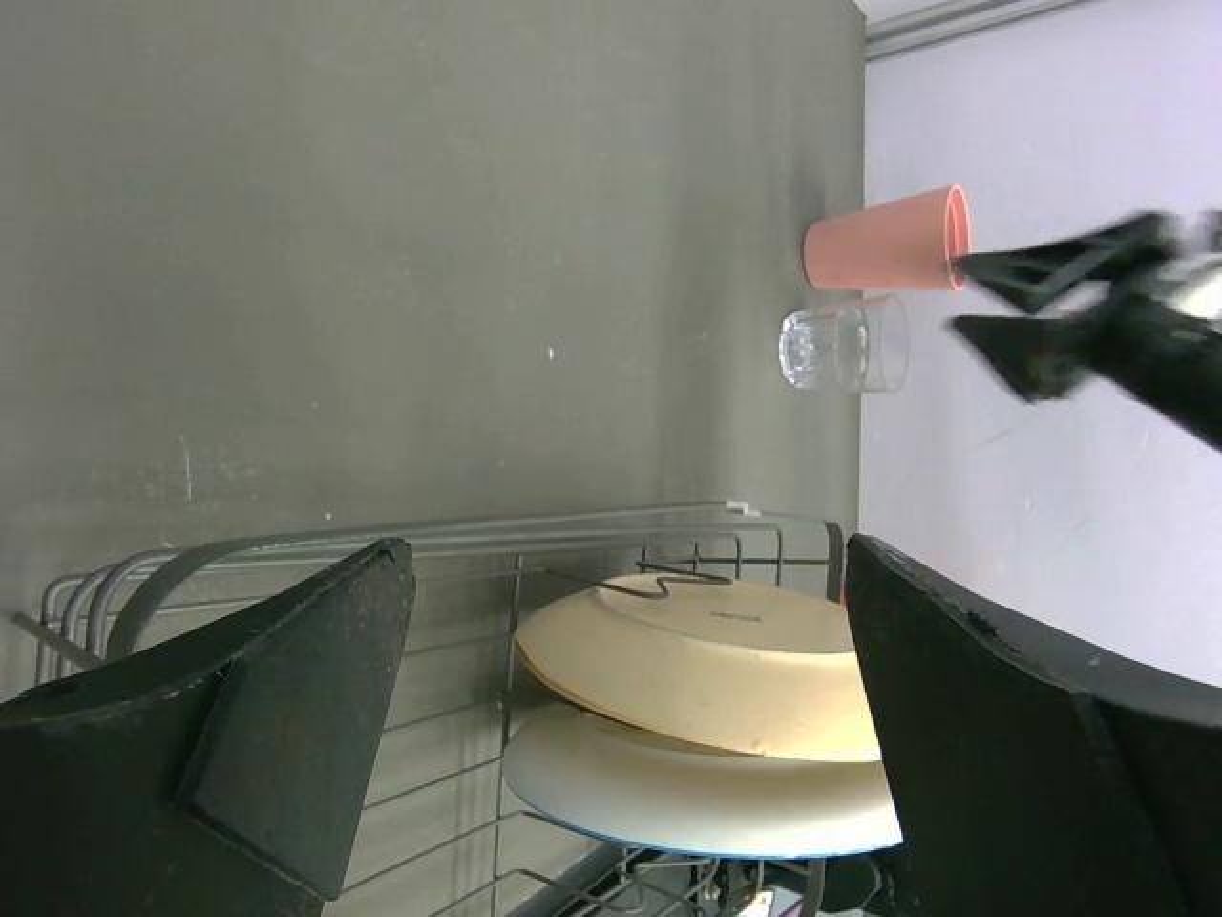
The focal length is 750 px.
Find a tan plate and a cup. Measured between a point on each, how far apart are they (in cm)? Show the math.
Tan plate: pixel (745, 667), depth ≈ 28.0 cm
Cup: pixel (846, 344), depth ≈ 62.7 cm
Difference in the image plane ≈ 22.6 cm
Depth difference = 62.7 − 28.0 = 34.7 cm
Total distance = √(difference in the image plane² + depth difference²) = √(22.6² + 34.7²) = 41.4 cm
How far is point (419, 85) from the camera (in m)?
0.33
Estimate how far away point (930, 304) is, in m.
0.80
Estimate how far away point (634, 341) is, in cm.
47.3
